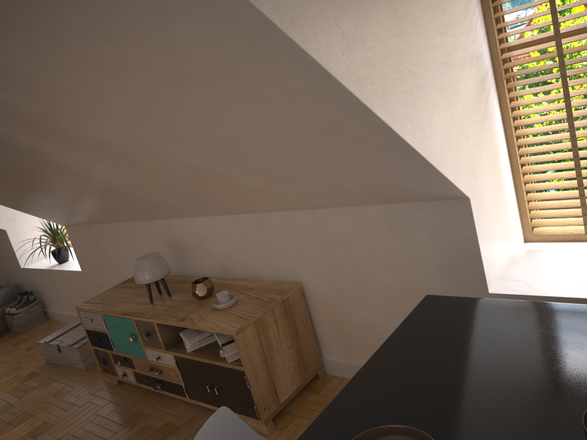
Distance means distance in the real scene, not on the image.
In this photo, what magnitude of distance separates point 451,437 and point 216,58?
1.20 metres

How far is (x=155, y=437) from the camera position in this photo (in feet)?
9.89

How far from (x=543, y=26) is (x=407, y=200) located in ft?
3.28

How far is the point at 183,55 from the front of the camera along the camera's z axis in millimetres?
1565

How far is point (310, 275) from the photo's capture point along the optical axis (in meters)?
3.00

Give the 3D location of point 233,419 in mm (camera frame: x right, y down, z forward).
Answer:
(-189, 693, 1591)

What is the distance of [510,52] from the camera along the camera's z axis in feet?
8.17

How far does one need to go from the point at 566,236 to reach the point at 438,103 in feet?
3.81

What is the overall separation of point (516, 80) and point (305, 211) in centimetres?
129

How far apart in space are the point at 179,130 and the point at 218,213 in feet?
4.08

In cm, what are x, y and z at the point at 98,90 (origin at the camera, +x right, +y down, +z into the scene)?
(-73, -41, 191)

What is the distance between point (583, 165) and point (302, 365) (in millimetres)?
1850

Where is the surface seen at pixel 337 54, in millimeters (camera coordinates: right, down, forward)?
(135, -439, 1546)

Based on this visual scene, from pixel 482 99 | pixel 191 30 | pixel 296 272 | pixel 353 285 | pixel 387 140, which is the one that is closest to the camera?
pixel 191 30

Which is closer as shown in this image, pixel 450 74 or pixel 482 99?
pixel 450 74

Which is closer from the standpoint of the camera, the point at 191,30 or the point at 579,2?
the point at 191,30

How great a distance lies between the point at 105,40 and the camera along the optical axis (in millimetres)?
1570

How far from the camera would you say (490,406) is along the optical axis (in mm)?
1185

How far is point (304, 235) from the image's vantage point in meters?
2.92

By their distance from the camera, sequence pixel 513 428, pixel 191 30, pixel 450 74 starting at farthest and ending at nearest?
pixel 450 74, pixel 191 30, pixel 513 428

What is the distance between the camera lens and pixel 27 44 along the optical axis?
1.68m

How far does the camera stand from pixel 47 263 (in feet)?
18.5

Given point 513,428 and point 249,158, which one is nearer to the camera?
point 513,428
